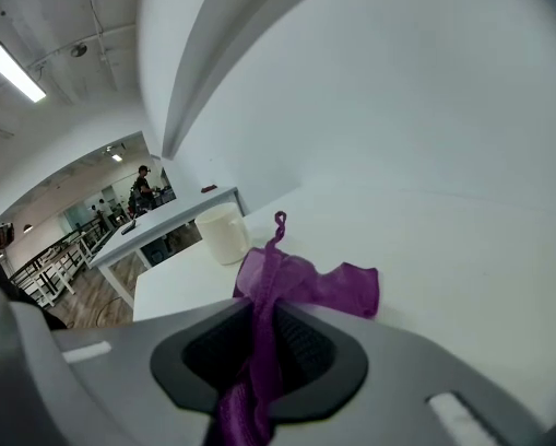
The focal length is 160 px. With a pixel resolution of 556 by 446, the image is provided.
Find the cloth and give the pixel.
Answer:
(324,288)

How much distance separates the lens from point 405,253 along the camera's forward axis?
202mm

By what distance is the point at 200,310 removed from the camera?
0.080 metres

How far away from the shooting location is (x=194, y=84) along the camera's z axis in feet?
2.395

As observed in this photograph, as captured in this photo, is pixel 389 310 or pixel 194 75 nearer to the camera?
pixel 389 310

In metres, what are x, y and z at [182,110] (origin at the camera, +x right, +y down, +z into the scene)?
(-0.751, -0.904, 1.032)

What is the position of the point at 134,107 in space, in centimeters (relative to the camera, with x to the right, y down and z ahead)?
(-254.3, -208.8, 193.7)

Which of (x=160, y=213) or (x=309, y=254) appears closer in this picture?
(x=309, y=254)

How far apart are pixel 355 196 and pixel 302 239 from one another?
8.51 inches

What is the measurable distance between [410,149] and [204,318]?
0.428 metres

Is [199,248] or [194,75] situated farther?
[194,75]

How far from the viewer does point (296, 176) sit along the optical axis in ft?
1.934

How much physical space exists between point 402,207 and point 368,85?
27.1 cm

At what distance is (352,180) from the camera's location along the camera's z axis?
0.429 meters

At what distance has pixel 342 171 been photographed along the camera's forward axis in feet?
1.440

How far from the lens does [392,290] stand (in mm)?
163

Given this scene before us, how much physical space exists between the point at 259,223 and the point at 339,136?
31.2cm

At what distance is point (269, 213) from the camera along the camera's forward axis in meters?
0.453
